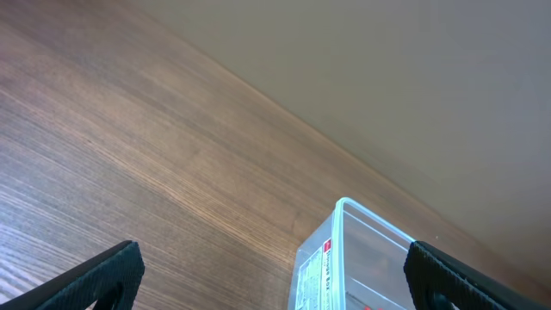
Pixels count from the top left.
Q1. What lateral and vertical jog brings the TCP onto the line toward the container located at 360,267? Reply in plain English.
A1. Translate 108 mm right and 213 mm down.

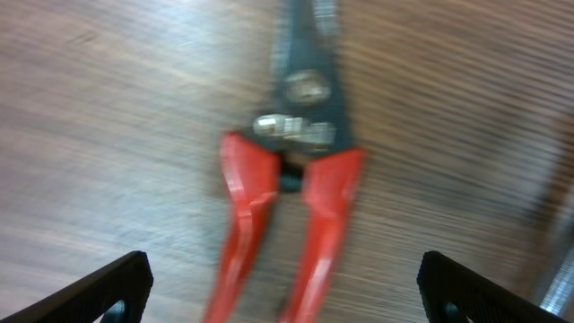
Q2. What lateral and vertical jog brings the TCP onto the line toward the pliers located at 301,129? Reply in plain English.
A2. Translate 6 mm right and 37 mm up.

